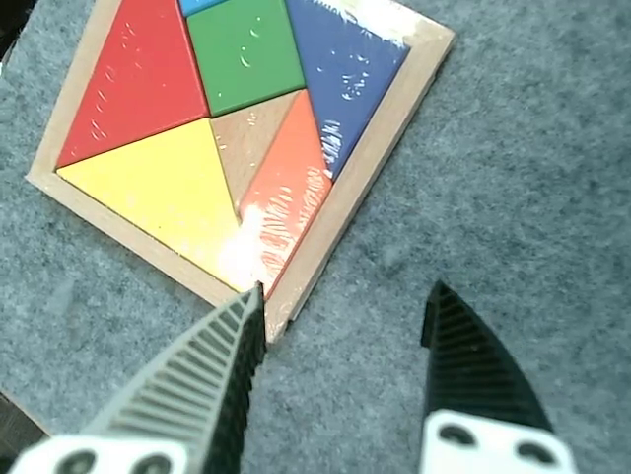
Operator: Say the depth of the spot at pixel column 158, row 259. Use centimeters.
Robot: ~16.4 cm
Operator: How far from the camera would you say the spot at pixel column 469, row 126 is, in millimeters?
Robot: ~142 mm
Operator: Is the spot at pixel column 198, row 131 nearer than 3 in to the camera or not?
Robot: nope
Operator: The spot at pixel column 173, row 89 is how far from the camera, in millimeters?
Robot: ~153 mm
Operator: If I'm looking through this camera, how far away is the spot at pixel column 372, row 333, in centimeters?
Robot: ~15.8 cm
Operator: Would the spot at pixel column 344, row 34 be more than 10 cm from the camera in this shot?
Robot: yep
